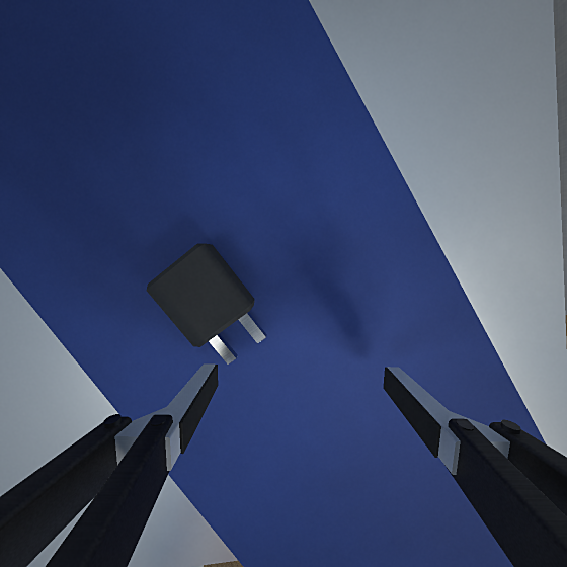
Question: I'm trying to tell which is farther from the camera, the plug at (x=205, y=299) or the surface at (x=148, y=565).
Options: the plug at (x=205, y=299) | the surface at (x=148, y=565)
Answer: the surface at (x=148, y=565)

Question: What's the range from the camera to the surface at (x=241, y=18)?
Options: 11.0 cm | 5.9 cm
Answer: 11.0 cm

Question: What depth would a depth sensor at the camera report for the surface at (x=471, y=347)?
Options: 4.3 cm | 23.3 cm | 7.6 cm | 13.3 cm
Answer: 13.3 cm

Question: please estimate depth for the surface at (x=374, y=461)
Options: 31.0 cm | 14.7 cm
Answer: 14.7 cm

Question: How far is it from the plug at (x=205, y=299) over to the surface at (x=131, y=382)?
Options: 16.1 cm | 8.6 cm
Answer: 8.6 cm

